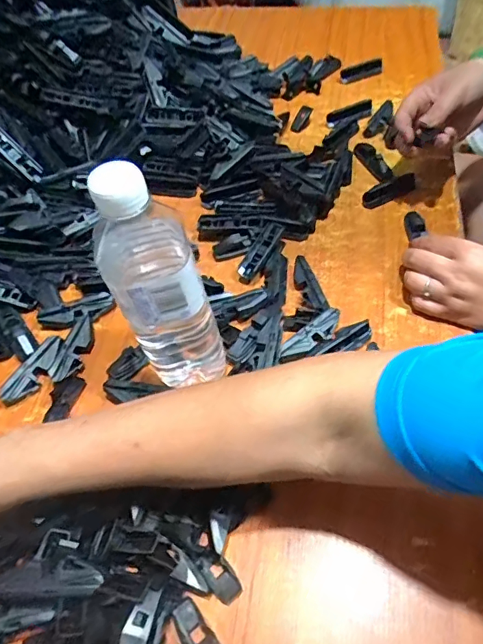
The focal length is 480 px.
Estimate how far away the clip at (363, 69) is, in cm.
74.4
